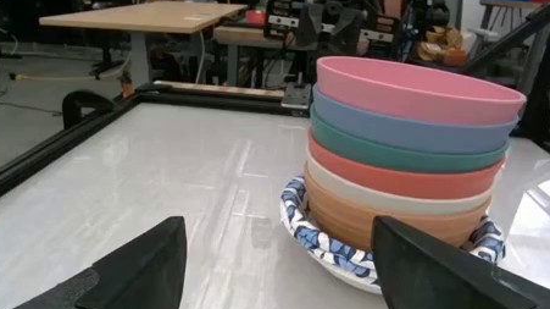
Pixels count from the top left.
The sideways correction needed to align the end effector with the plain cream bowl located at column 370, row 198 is 8.0 cm right.
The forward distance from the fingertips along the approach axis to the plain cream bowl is 16.0 cm.
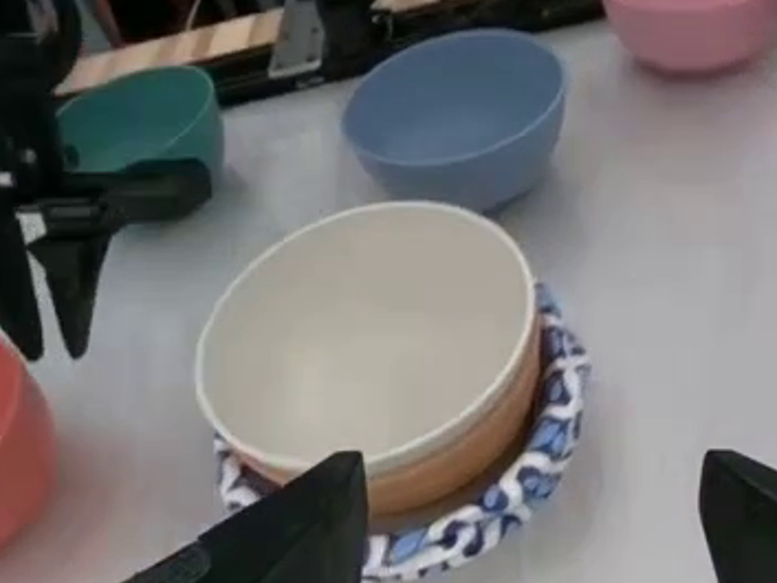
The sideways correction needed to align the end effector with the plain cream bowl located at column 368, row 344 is 6.4 cm left.
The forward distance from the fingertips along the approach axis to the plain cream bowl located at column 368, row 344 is 27.1 cm.
